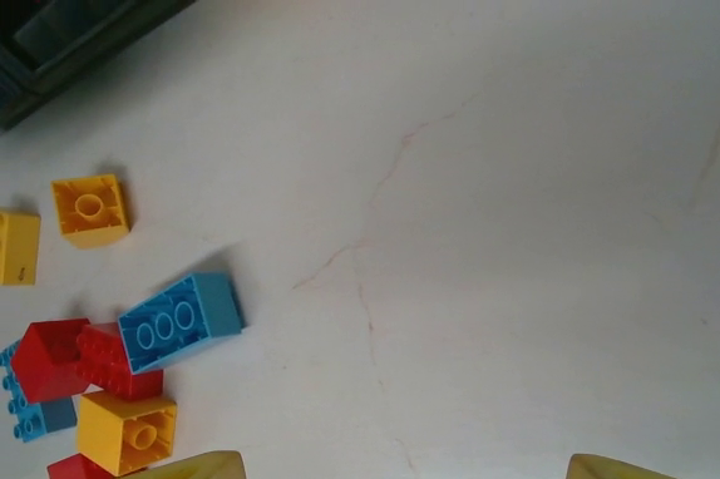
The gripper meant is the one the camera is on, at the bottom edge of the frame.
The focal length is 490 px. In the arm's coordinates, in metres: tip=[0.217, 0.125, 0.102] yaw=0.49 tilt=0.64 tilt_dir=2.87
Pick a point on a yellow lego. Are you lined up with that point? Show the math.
Yellow lego: at (90, 207)
Where the gripper would land if lowered vertically: (528, 387)
Gap right in the picture ≈ -0.239 m
Gap up in the picture ≈ 0.077 m
Picture right, in the arm's axes = (cos(yaw), sin(yaw)) = (cos(0.49), sin(0.49)) = (0.882, 0.471)
Picture up, in the arm's axes = (-sin(yaw), cos(yaw)) = (-0.471, 0.882)
Move = gap right · picture right + gap up · picture up = -0.239 · (0.882, 0.471) + 0.077 · (-0.471, 0.882) = (-0.247, -0.045) m
New position = tip + move = (0.217, 0.125) + (-0.247, -0.045) = (-0.030, 0.080) m
Distance to move = √((-0.247)² + (-0.045)²) = 0.251 m
Lined up (within 0.02 m)? 0.251 ≥ 0.02, so no
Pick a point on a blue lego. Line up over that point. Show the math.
Blue lego: at (185, 319)
Where the gripper would land if lowered vertically: (528, 387)
Gap right in the picture ≈ -0.157 m
Gap up in the picture ≈ 0.018 m
Picture right, in the arm's axes = (cos(yaw), sin(yaw)) = (cos(0.49), sin(0.49)) = (0.882, 0.471)
Picture up, in the arm's axes = (-sin(yaw), cos(yaw)) = (-0.471, 0.882)
Move = gap right · picture right + gap up · picture up = -0.157 · (0.882, 0.471) + 0.018 · (-0.471, 0.882) = (-0.147, -0.058) m
New position = tip + move = (0.217, 0.125) + (-0.147, -0.058) = (0.070, 0.067) m
Distance to move = √((-0.147)² + (-0.058)²) = 0.158 m
Lined up before the move (within 0.02 m)? 0.158 ≥ 0.02, so no
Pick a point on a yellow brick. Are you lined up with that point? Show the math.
Yellow brick: at (18, 226)
Where the gripper would land if lowered vertically: (528, 387)
Gap right in the picture ≈ -0.328 m
Gap up in the picture ≈ 0.071 m
Picture right, in the arm's axes = (cos(yaw), sin(yaw)) = (cos(0.49), sin(0.49)) = (0.882, 0.471)
Picture up, in the arm's axes = (-sin(yaw), cos(yaw)) = (-0.471, 0.882)
Move = gap right · picture right + gap up · picture up = -0.328 · (0.882, 0.471) + 0.071 · (-0.471, 0.882) = (-0.323, -0.092) m
New position = tip + move = (0.217, 0.125) + (-0.323, -0.092) = (-0.106, 0.033) m
Distance to move = √((-0.323)² + (-0.092)²) = 0.336 m
Lined up (within 0.02 m)? 0.336 ≥ 0.02, so no
